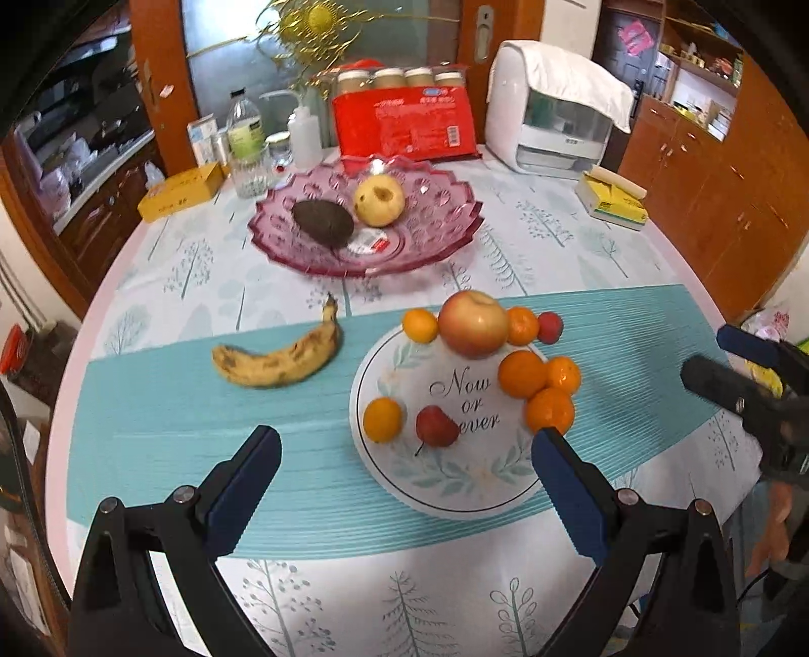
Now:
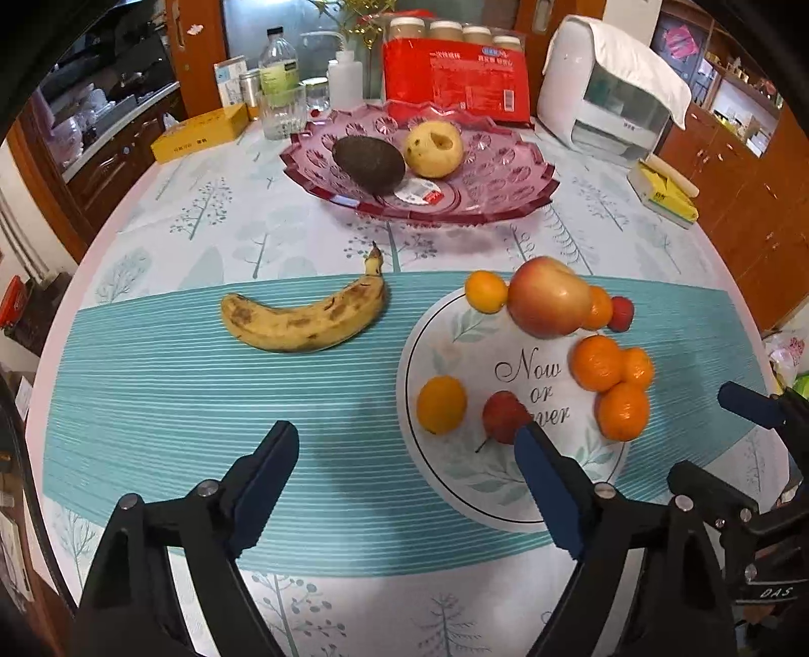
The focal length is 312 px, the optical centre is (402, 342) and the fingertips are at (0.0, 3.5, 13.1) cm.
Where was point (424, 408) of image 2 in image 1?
[367, 423]
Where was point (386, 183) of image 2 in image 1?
[339, 237]
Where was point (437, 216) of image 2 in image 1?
[373, 268]
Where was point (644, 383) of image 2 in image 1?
[569, 387]
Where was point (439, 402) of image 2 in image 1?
[378, 418]
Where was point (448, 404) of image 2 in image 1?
[386, 419]
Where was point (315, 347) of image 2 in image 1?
[285, 383]
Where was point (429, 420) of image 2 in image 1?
[371, 432]
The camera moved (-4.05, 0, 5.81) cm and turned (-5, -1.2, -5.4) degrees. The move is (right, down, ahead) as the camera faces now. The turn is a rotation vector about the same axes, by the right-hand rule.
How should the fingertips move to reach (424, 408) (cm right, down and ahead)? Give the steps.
In image 1: (367, 423)
Lens distortion: small
Corrected for the turn = (367, 423) rotated by (5, 1.2, 5.4) degrees = (368, 391)
Shift in x = 368 - 424 = -56 px
Pixels from centre = 368 - 402 = -34 px
Depth = (focal length * move right - pixels from centre * move ahead) / shift = (312 * (-4.05) - (-34) * 5.81) / (-56) = (-1263.6 - (-197.54)) / (-56) = -1066.06 / (-56) = 19.0 cm
Right of the camera = (x - centre x) * depth / focal length = (424 - 402) * 19.0 / 312 = 1.3 cm
Down from the camera = (y - centre y) * depth / focal length = (408 - 342) * 19.0 / 312 = 4.0 cm
From the fingertips = (right, down, depth) - fingertips = (1.3, 4.0, 19.0) - (0.0, 3.5, 13.1) = (1.3, 0.5, 5.9) cm
Between the fingers? no
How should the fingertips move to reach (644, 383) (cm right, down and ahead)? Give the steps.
In image 1: (569, 387)
Lens distortion: too large to triangulate
Estimated depth ≈ 19.4 cm
Right of the camera ≈ 19.6 cm
Down from the camera ≈ 3.3 cm
From the fingertips = (right, down, depth) - fingertips = (19.6, 3.3, 19.4) - (0.0, 3.5, 13.1) = (19.6, -0.2, 6.3) cm
Between the fingers? no
